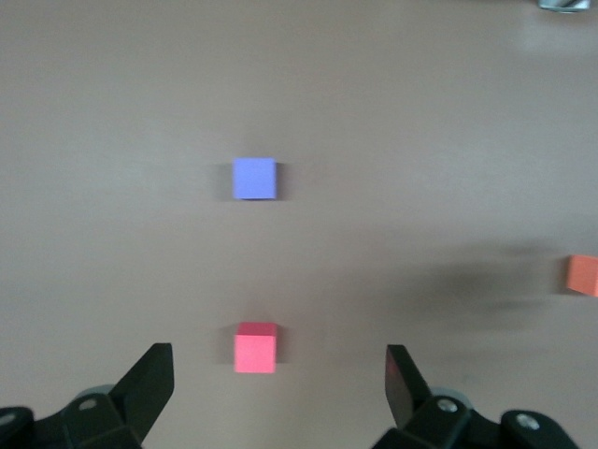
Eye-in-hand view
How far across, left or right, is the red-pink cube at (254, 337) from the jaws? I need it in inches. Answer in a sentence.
Measured left/right from the fingertips, the red-pink cube at (254, 337) sits 2.6 inches to the left.

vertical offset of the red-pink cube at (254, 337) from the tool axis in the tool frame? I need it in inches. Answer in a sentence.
The up/down offset of the red-pink cube at (254, 337) from the tool axis, in the tool frame, is 5.7 inches down.

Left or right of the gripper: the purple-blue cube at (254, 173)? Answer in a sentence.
To line up with the purple-blue cube at (254, 173), the gripper must shift left.

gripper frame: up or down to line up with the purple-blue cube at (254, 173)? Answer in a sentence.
In the gripper's own frame, the vertical direction toward the purple-blue cube at (254, 173) is up.

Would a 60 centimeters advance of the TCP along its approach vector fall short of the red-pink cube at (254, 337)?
No.

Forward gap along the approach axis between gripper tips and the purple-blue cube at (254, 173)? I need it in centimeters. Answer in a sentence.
Along where the gripper points, the separation between its tips and the purple-blue cube at (254, 173) is 39.2 centimeters.

